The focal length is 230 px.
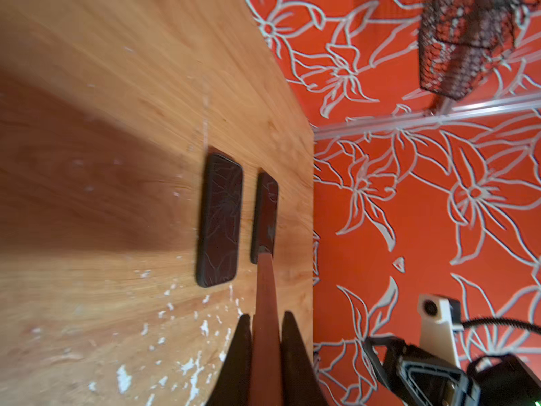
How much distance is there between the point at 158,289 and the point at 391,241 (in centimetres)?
72.5

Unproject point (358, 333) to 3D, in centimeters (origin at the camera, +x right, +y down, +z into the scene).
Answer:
(27.9, 38.5, 74.9)

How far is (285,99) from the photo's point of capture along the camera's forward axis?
0.552m

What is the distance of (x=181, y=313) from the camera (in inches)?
9.25

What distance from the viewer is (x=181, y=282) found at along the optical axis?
234 mm

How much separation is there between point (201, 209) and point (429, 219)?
71.8 centimetres

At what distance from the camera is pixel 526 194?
633 millimetres

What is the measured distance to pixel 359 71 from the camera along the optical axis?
580 mm

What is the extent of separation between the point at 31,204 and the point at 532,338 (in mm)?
962

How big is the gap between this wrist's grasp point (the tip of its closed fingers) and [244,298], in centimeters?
27.3

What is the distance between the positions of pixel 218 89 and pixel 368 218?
25.68 inches

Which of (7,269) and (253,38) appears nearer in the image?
(7,269)

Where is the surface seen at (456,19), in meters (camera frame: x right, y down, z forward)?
(0.345, -0.319, 0.425)

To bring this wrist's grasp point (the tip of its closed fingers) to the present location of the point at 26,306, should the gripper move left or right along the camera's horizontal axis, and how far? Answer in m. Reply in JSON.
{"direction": "left", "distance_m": 0.136}

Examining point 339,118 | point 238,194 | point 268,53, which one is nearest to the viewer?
point 238,194

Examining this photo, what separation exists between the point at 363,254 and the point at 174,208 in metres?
0.695

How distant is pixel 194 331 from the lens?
0.251 meters

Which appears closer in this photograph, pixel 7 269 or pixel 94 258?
pixel 7 269

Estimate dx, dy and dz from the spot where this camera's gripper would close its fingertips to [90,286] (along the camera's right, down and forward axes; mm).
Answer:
(-123, 7, 62)

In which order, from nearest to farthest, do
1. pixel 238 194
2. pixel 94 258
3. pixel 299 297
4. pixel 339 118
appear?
pixel 94 258 < pixel 238 194 < pixel 299 297 < pixel 339 118

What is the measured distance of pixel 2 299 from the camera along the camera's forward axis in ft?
0.389

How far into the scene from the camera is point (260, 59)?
0.422 m

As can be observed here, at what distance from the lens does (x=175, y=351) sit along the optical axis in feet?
0.742

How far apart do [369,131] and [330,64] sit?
339 mm

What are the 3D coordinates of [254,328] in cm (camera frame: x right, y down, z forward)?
(-0.6, 4.3, 8.4)

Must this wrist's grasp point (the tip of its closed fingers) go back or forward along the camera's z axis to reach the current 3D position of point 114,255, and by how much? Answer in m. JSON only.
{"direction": "forward", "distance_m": 0.077}

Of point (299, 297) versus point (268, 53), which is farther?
point (299, 297)
